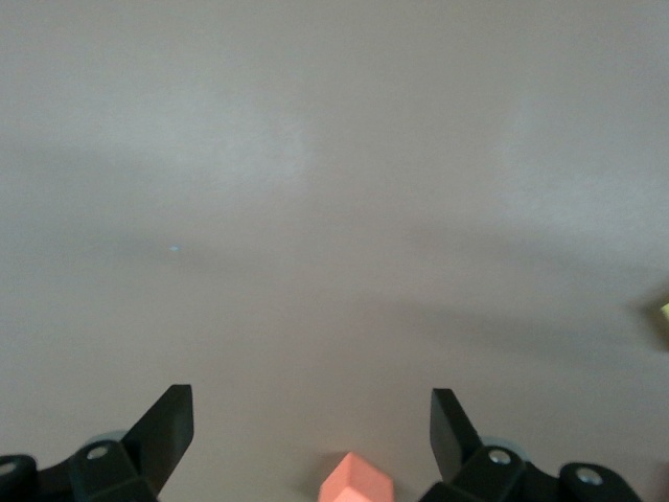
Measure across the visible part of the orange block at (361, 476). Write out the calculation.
Actual span ≈ 7.3 cm
Endpoints: (327, 476), (389, 476)
Span in the image = 389 - 327 = 62 px
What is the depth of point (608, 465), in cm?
45.5
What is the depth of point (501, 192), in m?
0.421
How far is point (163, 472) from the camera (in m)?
0.127
